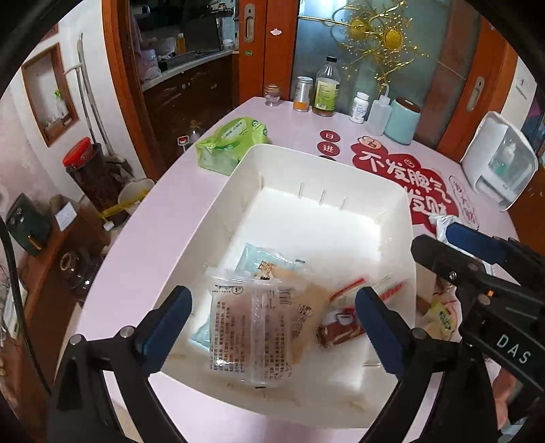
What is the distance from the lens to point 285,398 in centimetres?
17.5

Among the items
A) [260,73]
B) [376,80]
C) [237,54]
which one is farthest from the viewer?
[237,54]

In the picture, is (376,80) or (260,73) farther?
(260,73)

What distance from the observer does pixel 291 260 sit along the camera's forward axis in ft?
0.92

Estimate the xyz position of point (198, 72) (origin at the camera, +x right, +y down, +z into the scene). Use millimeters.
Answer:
(-565, -1227, 1199)

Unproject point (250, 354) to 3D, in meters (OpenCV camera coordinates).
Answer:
(-0.018, 0.108, 0.160)

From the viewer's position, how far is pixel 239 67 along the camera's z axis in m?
0.59

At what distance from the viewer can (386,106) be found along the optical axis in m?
0.46

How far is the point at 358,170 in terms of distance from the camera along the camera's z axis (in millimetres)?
277

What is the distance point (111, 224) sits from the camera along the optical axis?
0.98 metres

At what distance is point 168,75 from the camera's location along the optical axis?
0.94 metres

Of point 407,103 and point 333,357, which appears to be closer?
point 333,357

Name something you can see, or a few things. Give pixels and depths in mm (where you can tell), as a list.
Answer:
- teal canister (403, 120): 464 mm
- white plastic bin (341, 177): 297 mm
- clear printed packet (248, 327)
- white appliance (500, 159)
- brown bar (341, 333): 217 mm
- green tissue pack (234, 143): 371 mm

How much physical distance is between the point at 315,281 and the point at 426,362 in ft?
0.70

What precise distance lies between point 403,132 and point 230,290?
2.103 feet

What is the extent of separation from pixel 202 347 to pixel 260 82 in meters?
0.77

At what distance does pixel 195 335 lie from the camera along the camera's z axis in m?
0.21

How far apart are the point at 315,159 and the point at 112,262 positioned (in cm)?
35.7
